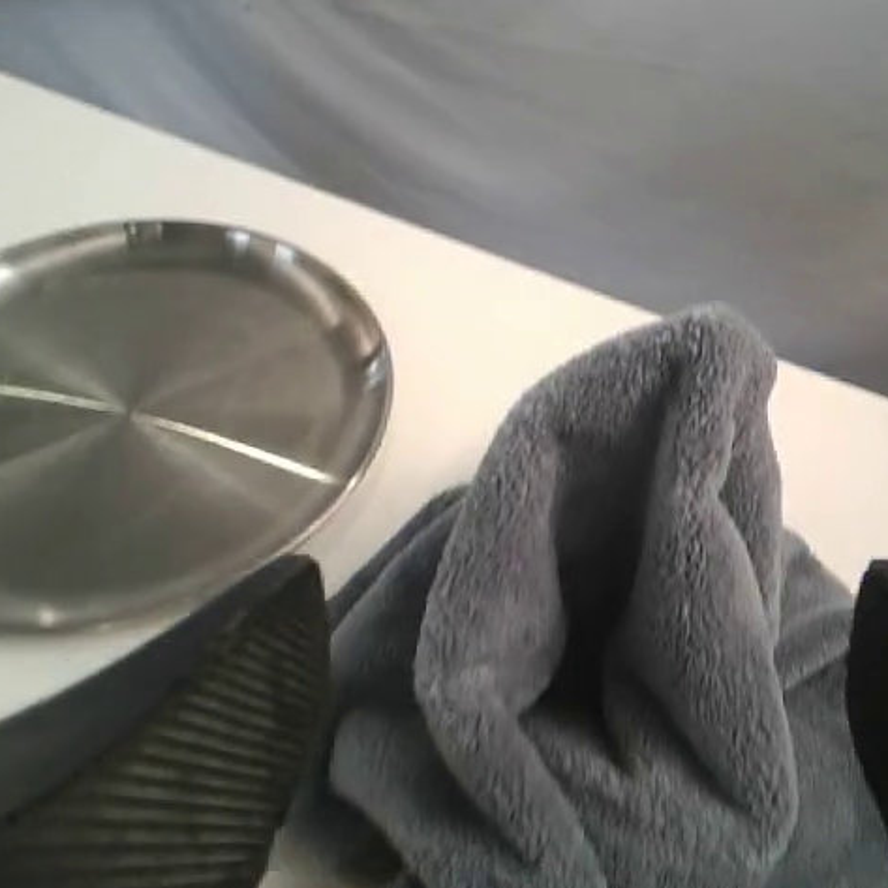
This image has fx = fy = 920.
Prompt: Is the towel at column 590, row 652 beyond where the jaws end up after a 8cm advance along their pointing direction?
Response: Yes.

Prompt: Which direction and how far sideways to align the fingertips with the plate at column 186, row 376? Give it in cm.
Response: 20.2cm left to line up with the plate at column 186, row 376.

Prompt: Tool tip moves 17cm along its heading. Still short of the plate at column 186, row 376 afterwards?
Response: Yes.

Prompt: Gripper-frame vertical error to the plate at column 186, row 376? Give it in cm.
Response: The gripper's vertical error to the plate at column 186, row 376, expressed in its own frame, is 7.9cm down.

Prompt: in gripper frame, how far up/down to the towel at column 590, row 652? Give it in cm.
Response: In the tool frame, the vertical correction needed to align with the towel at column 590, row 652 is 11.9cm down.

